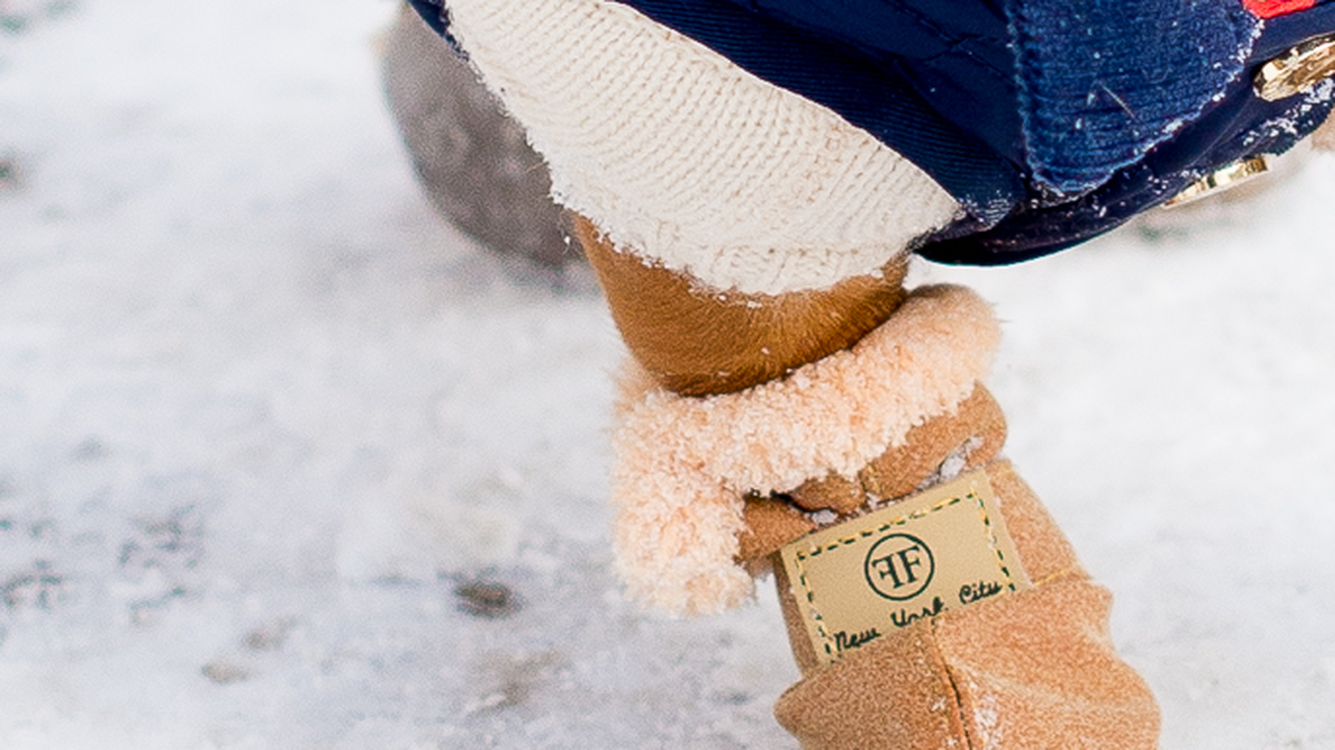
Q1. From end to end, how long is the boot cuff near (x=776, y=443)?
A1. 0.06 m.

